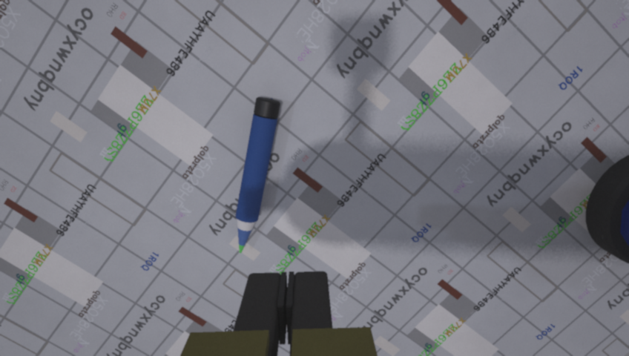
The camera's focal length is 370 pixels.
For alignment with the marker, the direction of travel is left.
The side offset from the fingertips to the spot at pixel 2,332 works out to 9.5 in to the left.
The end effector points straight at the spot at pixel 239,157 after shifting 1.6 in to the left and 1.0 in up.
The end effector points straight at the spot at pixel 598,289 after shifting 9.9 in to the right and 3.5 in down.
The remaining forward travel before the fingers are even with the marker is 4.3 in.
